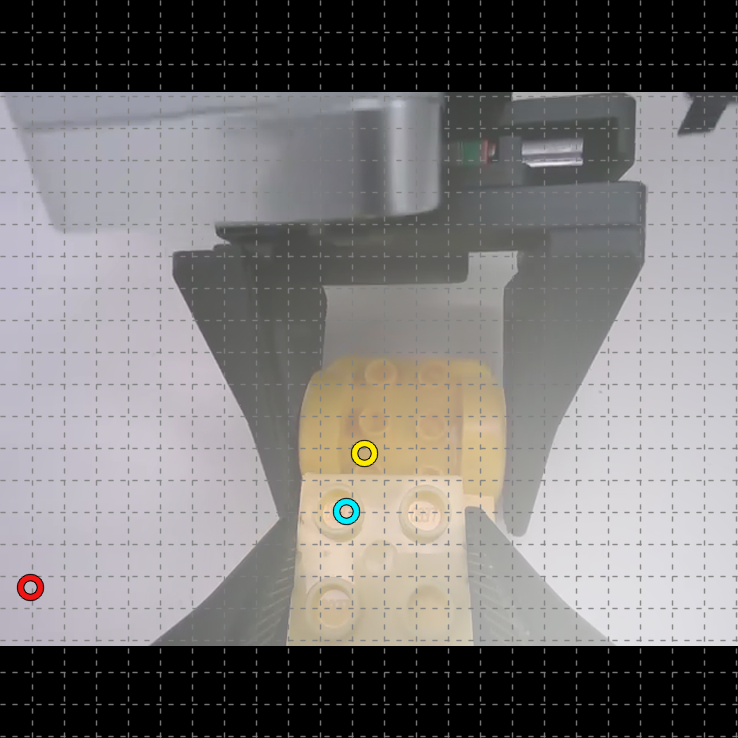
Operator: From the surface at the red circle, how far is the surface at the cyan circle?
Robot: around 11.9 cm
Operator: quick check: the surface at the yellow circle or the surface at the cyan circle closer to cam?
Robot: the surface at the cyan circle
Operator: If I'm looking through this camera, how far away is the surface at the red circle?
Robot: around 13.7 cm
